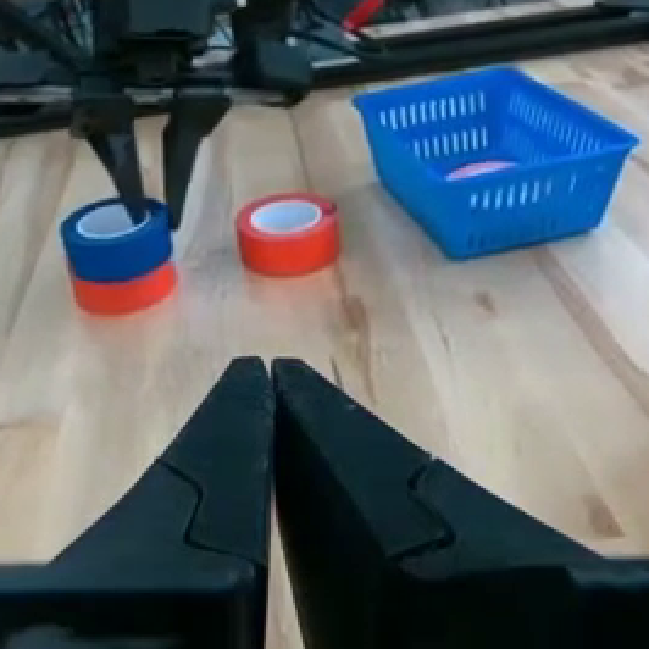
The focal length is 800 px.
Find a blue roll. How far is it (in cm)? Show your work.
Location: (118, 247)
Edges: (65, 250), (168, 230)
Span in the image = sqrt((168 - 65)^2 + (250 - 230)^2) = 105 px
True span ≈ 5.7 cm
Depth = focal length * true span / span in the image = 800 * 5.7 / 105 = 43.4 cm
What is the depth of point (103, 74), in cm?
43.7
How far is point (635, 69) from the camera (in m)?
0.655
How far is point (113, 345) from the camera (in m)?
0.431
